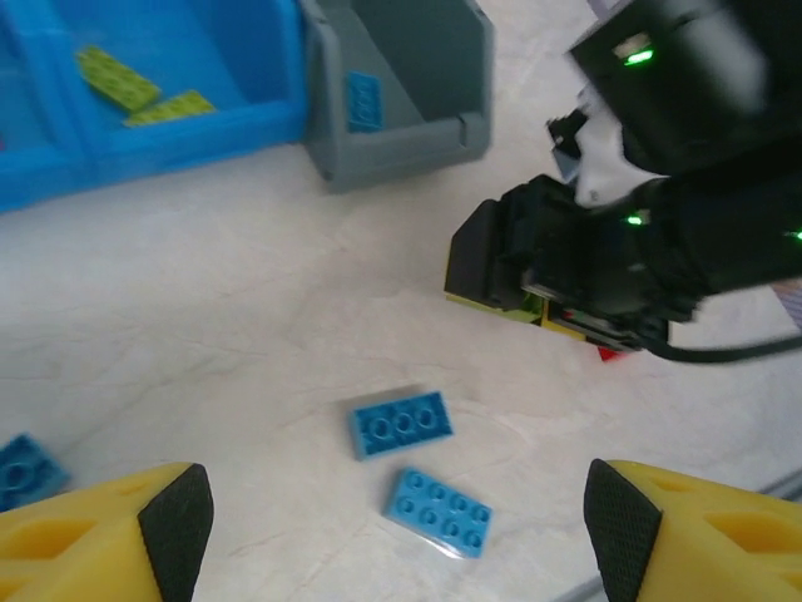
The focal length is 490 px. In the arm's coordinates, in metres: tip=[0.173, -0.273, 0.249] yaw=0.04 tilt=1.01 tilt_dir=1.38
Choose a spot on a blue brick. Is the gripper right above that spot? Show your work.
Blue brick: pixel (424, 504)
Where the gripper would land: (257, 548)
Error right in the picture ≈ 0.095 m
Error up in the picture ≈ 0.025 m
Picture right, in the arm's axes = (cos(yaw), sin(yaw)) = (cos(0.04), sin(0.04)) = (0.999, 0.040)
Picture up, in the arm's axes = (-sin(yaw), cos(yaw)) = (-0.040, 0.999)
Move = error right · picture right + error up · picture up = 0.095 · (0.999, 0.040) + 0.025 · (-0.040, 0.999) = (0.094, 0.029) m
New position = tip + move = (0.173, -0.273) + (0.094, 0.029) = (0.267, -0.244) m
Length of the move = √(0.094² + 0.029²) = 0.098 m
Lined up (within 0.02 m)? 0.098 ≥ 0.02, so no
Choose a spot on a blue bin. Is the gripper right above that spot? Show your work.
Blue bin: pixel (43, 162)
Where the gripper would land: (257, 548)
Error right in the picture ≈ -0.155 m
Error up in the picture ≈ 0.198 m
Picture right, in the arm's axes = (cos(yaw), sin(yaw)) = (cos(0.04), sin(0.04)) = (0.999, 0.040)
Picture up, in the arm's axes = (-sin(yaw), cos(yaw)) = (-0.040, 0.999)
Move = error right · picture right + error up · picture up = -0.155 · (0.999, 0.040) + 0.198 · (-0.040, 0.999) = (-0.163, 0.192) m
New position = tip + move = (0.173, -0.273) + (-0.163, 0.192) = (0.010, -0.081) m
Length of the move = √((-0.163)² + 0.192²) = 0.252 m
Lined up (within 0.02 m)? 0.252 ≥ 0.02, so no
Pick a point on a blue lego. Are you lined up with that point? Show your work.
Blue lego: pixel (31, 477)
Where the gripper would land: (257, 548)
Error right in the picture ≈ -0.118 m
Error up in the picture ≈ 0.030 m
Picture right, in the arm's axes = (cos(yaw), sin(yaw)) = (cos(0.04), sin(0.04)) = (0.999, 0.040)
Picture up, in the arm's axes = (-sin(yaw), cos(yaw)) = (-0.040, 0.999)
Move = error right · picture right + error up · picture up = -0.118 · (0.999, 0.040) + 0.030 · (-0.040, 0.999) = (-0.119, 0.025) m
New position = tip + move = (0.173, -0.273) + (-0.119, 0.025) = (0.054, -0.248) m
Length of the move = √((-0.119)² + 0.025²) = 0.122 m
Lined up (within 0.02 m)? 0.122 ≥ 0.02, so no
